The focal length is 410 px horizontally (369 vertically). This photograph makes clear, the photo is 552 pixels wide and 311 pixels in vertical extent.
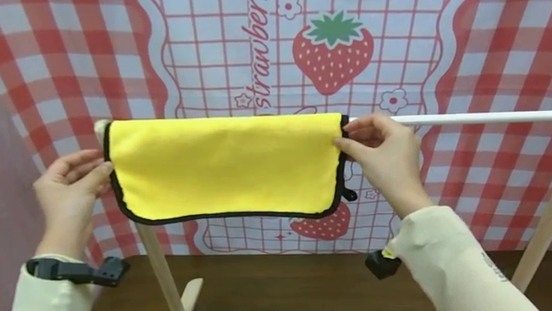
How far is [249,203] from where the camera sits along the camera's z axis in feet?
1.732

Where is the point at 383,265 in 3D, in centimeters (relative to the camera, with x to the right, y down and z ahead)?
(11.3, 12.8, 41.5)

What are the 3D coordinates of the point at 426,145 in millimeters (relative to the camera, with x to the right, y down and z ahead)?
(277, -20, 752)

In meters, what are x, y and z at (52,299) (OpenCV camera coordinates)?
(-0.200, 0.142, 0.354)

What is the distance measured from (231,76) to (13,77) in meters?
0.324

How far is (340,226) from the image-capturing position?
85.4cm

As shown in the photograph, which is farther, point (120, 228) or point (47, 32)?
point (120, 228)

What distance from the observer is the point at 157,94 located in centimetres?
69.7

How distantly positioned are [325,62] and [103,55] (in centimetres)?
34.4

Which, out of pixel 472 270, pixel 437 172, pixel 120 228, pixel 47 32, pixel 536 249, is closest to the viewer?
pixel 472 270

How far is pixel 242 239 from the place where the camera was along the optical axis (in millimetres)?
890

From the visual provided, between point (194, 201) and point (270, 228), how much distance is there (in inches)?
14.02

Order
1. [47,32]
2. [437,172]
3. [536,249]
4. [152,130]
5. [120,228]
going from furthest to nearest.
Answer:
[120,228], [437,172], [47,32], [536,249], [152,130]

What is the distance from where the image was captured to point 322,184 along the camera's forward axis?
50.8 cm

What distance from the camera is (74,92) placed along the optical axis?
0.705m

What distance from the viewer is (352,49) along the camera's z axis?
2.168 feet

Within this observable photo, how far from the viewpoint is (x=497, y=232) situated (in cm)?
84.5

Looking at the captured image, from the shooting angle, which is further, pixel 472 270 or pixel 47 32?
pixel 47 32

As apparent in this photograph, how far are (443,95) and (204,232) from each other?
22.10 inches

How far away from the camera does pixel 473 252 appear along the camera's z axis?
1.184 feet

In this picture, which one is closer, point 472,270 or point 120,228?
point 472,270

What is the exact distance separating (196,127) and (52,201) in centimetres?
18.1

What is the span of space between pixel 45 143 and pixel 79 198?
0.321m
